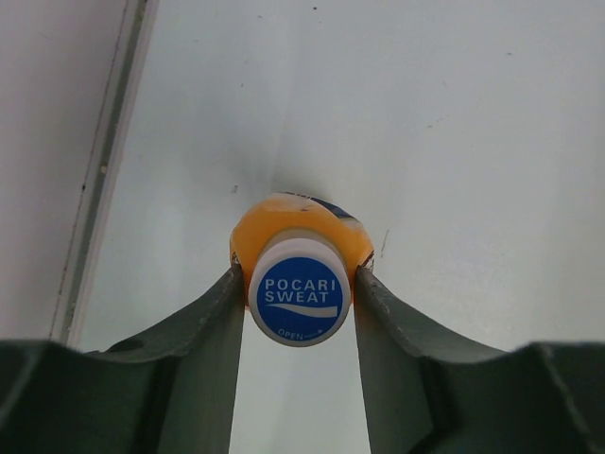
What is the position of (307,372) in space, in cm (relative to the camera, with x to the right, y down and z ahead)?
(0.2, 12.9, 33.4)

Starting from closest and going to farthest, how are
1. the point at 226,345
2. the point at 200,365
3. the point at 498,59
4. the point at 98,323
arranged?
1. the point at 200,365
2. the point at 226,345
3. the point at 498,59
4. the point at 98,323

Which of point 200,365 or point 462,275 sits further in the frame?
point 462,275

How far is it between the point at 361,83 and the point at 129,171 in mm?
216

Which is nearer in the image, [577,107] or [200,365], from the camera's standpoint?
[200,365]

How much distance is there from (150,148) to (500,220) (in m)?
0.312

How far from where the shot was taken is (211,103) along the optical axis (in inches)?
12.49

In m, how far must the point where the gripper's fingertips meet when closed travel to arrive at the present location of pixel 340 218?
0.027

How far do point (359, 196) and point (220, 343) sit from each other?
0.237m

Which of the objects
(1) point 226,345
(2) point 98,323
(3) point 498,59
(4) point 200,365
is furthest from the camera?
(2) point 98,323

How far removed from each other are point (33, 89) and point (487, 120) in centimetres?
36.6

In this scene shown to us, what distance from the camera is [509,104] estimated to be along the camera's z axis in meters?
0.312

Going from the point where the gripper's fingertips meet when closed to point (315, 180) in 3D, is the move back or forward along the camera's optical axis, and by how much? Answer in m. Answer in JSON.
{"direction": "forward", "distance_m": 0.171}

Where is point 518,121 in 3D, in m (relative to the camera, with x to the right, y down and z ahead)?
(0.182, -0.092, 0.313)

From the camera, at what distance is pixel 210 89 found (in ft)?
1.038

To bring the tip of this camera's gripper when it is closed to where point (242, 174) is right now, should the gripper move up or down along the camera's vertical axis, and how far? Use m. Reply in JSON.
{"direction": "up", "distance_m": 0.066}

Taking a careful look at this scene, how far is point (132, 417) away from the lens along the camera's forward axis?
5.8 cm

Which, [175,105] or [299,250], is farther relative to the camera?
[175,105]

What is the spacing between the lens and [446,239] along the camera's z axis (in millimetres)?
322

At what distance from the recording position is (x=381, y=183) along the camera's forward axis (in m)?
0.319

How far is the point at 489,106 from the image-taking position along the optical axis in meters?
0.312

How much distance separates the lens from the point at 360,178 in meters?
0.320

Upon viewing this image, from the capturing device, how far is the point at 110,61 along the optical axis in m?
0.339

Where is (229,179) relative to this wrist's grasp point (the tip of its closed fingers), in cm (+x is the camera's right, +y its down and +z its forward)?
(-6.5, -6.2, 17.3)

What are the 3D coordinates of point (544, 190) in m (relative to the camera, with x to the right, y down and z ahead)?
(0.206, -0.034, 0.317)

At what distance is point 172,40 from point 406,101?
208 mm

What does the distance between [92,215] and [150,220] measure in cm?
5.9
